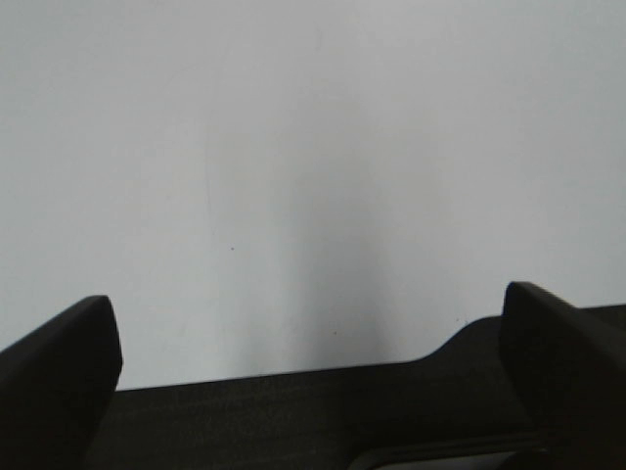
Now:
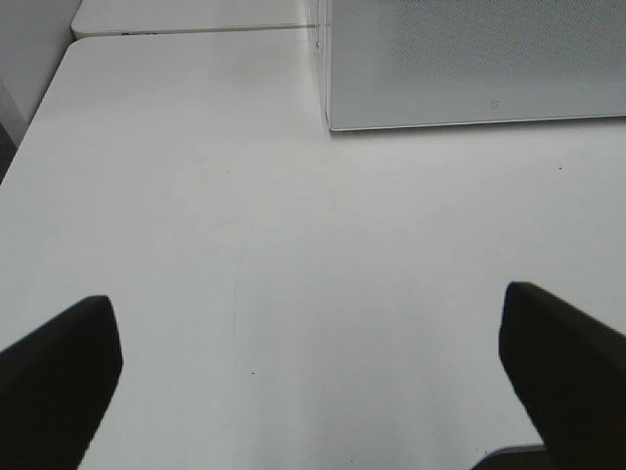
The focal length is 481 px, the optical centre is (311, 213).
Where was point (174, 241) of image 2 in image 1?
[122, 87]
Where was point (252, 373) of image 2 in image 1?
[228, 244]
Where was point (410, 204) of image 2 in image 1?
[406, 35]
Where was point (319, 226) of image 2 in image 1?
[296, 67]
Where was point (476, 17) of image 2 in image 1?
out of view
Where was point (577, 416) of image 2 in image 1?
on the gripper
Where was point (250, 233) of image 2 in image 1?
[214, 76]
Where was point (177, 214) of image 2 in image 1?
[120, 50]
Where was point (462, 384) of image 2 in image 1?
[448, 250]
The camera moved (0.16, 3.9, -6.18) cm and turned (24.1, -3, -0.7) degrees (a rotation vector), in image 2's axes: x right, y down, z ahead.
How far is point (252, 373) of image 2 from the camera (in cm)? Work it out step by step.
Match in image 1: (228, 244)
Lens distortion: small
Without the rotation = (228, 244) rotated by (-24.1, 3, 0.7) degrees = (244, 464)
Shift in y = 464 - 373 = 91 px
Pixels from centre = 464 - 213 = 251 px
Depth = (focal length * move down - pixels from centre * move ahead) / shift = (481 * 3.9 - 251 * (-6.18)) / 91 = (1875.9 - (-1551.18)) / 91 = 3427.08 / 91 = 37.7 cm
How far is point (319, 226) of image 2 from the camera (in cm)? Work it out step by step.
Match in image 1: (296, 67)
Lens distortion: small
Without the rotation = (296, 67) rotated by (-24.1, 3, 0.7) degrees = (322, 274)
Shift in y = 274 - 226 = 48 px
Pixels from centre = 274 - 213 = 61 px
Depth = (focal length * move down - pixels from centre * move ahead) / shift = (481 * 3.9 - 61 * (-6.18)) / 48 = (1875.9 - (-376.98)) / 48 = 2252.88 / 48 = 46.9 cm
